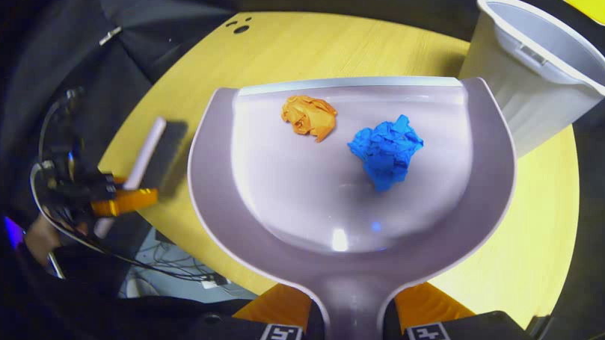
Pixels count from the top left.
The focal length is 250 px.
more distant: the surface at (266, 256) or the surface at (360, 204): the surface at (360, 204)
the surface at (201, 181) depth (from camera): 14.6 centimeters
the surface at (326, 127) depth estimate: 16.5 centimeters
depth at the surface at (409, 324): 6.8 centimeters
range to the surface at (218, 201): 14.9 centimeters
